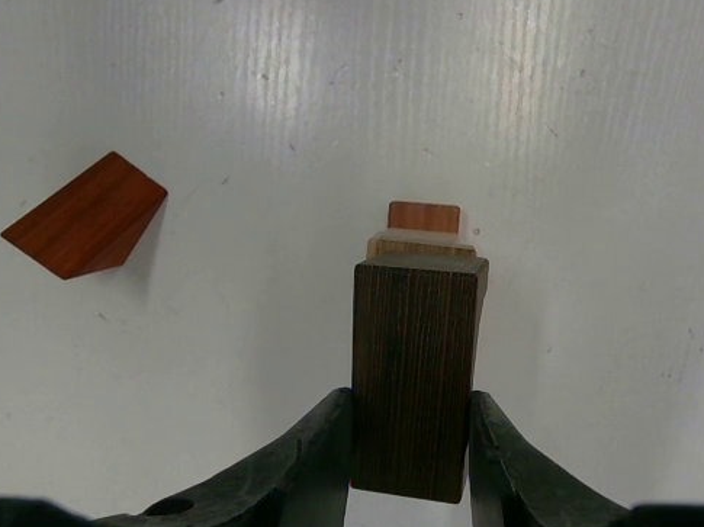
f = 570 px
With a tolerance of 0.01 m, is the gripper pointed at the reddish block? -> No.
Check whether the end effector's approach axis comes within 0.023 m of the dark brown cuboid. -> Yes.
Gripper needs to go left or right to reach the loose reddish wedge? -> Left.
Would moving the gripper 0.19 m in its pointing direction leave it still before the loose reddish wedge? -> No.
